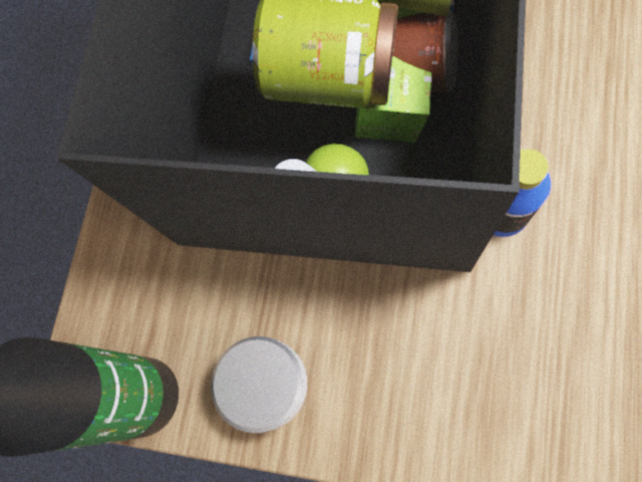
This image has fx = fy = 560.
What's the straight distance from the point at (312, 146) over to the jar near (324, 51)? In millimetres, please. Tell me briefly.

The distance is about 169 millimeters.

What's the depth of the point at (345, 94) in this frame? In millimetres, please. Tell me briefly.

The camera is 455 millimeters from the point at (345, 94).

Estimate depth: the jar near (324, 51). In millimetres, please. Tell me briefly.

433 millimeters or so.

